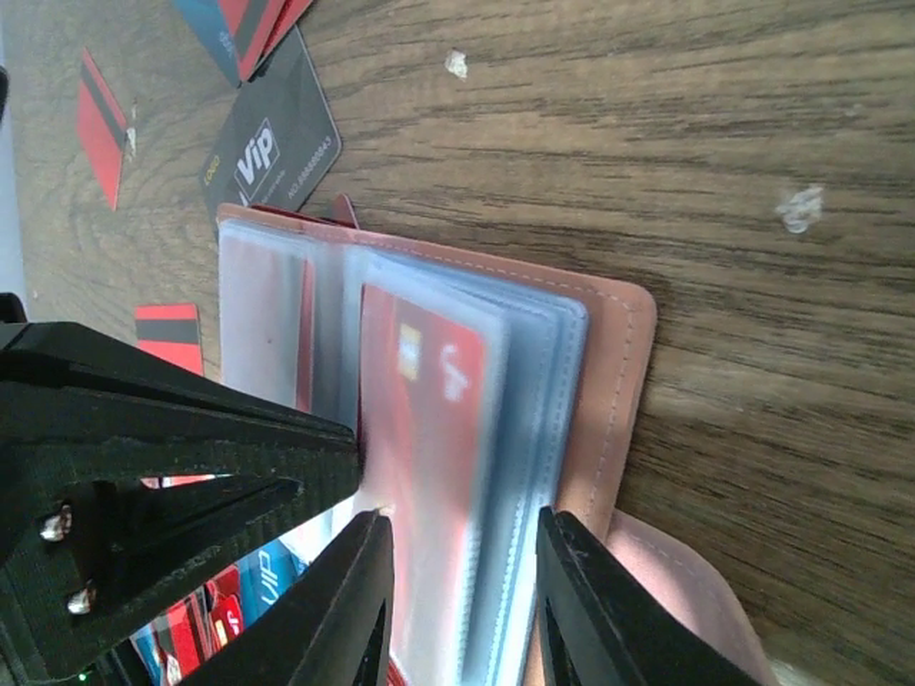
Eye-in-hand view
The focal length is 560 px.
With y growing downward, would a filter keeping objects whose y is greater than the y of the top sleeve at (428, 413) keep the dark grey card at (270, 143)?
No

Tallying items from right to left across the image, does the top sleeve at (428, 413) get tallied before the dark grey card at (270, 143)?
Yes

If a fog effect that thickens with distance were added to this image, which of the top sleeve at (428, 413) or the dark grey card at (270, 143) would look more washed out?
The dark grey card

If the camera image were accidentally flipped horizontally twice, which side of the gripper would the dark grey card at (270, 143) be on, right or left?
Left

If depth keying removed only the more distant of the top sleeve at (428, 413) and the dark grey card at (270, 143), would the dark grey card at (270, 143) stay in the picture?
No

